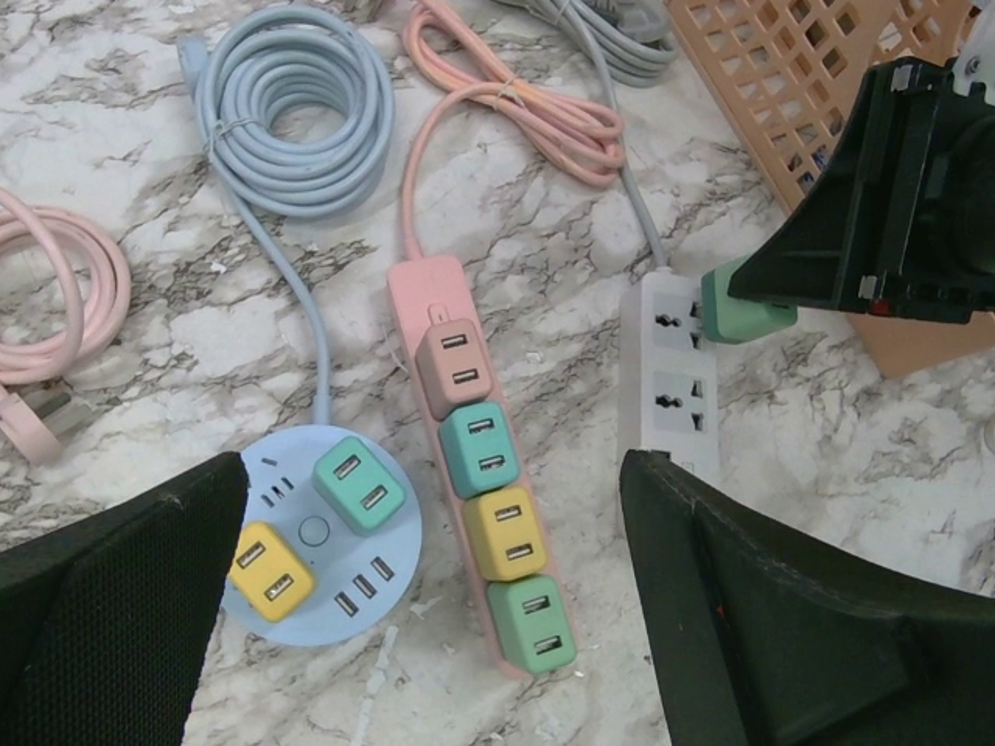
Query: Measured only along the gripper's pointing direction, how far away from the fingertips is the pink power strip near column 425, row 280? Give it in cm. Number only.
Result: 20.5
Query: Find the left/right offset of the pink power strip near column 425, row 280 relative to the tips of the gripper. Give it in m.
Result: 0.014 to the left
